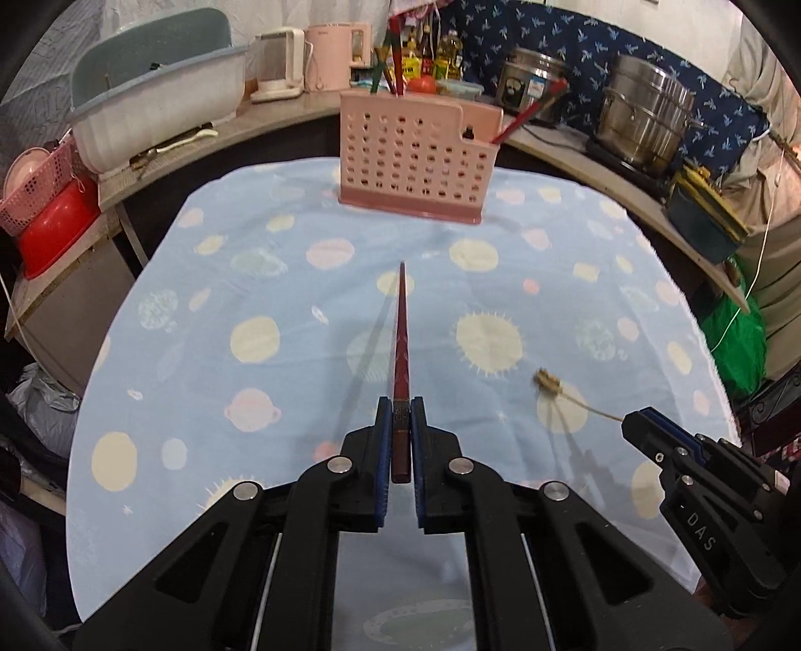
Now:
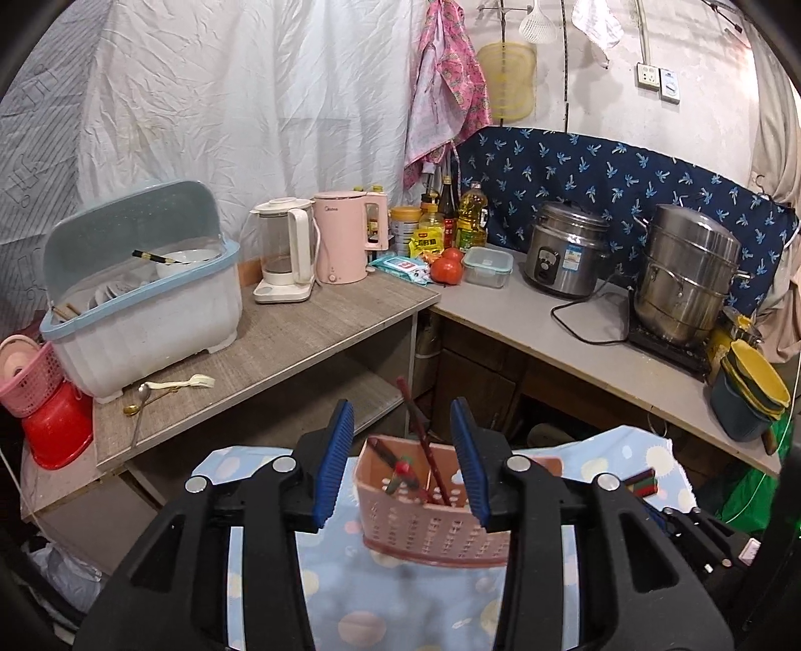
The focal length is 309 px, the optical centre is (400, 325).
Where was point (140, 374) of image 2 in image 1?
[150, 142]
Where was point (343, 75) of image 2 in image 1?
out of view
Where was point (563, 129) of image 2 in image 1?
[541, 3]
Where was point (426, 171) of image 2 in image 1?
[408, 23]
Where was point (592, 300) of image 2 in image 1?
[557, 130]
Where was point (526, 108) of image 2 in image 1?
out of view
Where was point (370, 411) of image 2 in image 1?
hidden
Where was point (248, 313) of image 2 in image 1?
[245, 107]
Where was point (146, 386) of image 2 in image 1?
[154, 150]
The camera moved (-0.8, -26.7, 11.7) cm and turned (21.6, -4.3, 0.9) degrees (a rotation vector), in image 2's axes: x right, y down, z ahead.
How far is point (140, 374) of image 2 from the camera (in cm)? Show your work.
Same point in image 1: (150, 142)
Lens distortion: too large to triangulate
Estimated depth: about 38.6 cm
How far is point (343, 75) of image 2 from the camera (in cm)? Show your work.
Same point in image 1: out of view, so can't triangulate
Estimated depth: about 70.6 cm
